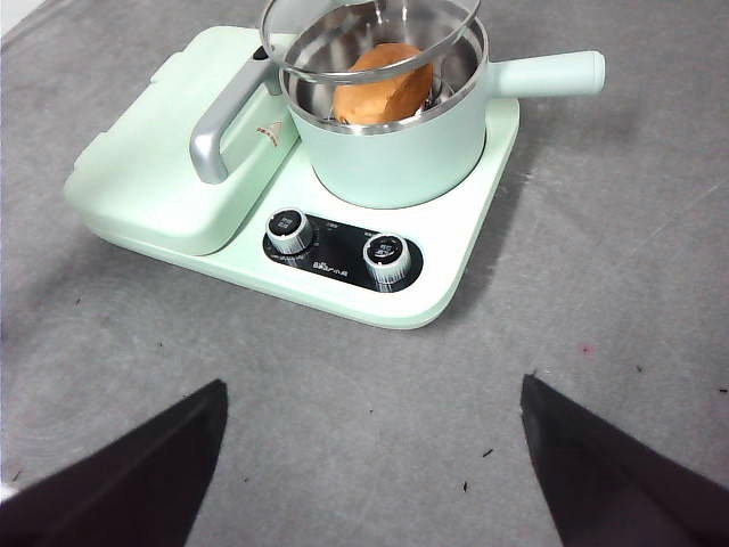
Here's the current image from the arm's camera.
does the raised lid at column 376, row 35 sit closer to the lens than the spot at pixel column 72, row 251 does
True or false? Answer: True.
does the potato at column 383, row 83 sit closer to the lens than the spot at pixel column 169, row 341 does
True or false? Answer: True.
does the spot at pixel column 134, row 55 sit closer to the lens than the spot at pixel column 275, row 242 does
True or false? Answer: False.
